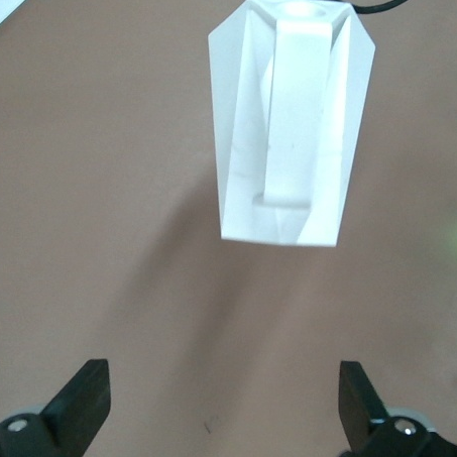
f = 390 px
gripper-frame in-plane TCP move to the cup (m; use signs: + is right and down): [+0.036, -0.125]
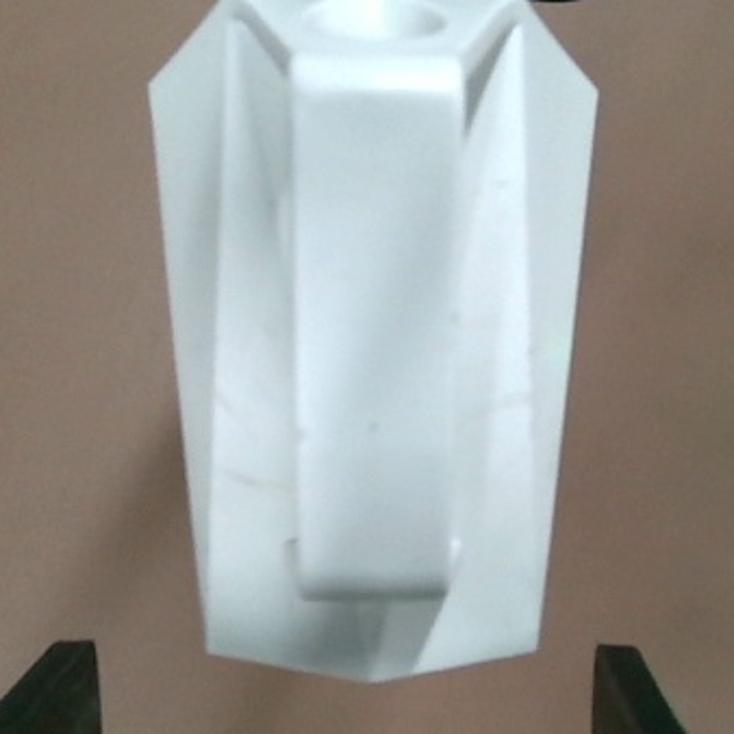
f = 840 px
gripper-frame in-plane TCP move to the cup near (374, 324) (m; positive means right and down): [+0.006, -0.073]
